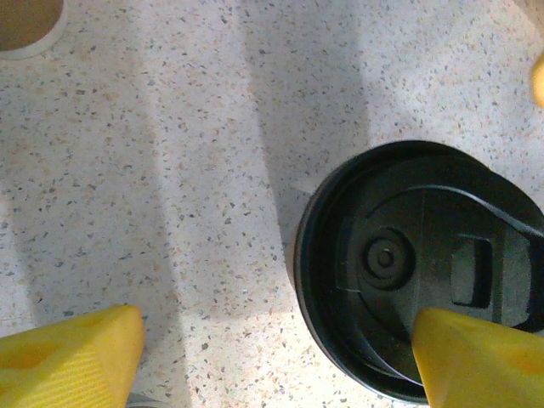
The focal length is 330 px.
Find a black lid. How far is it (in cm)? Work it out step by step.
Pixel: (412, 227)
Edges: (310, 328), (525, 195)
Span in the image = √((525 - 310)² + (328 - 195)²) = 253 px
Actual span ≈ 8.2 cm
Depth = focal length · actual span / span in the image = 330 · 8.2 / 253 = 10.7 cm
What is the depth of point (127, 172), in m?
0.189
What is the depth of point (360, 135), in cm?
21.4
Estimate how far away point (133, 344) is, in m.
0.090
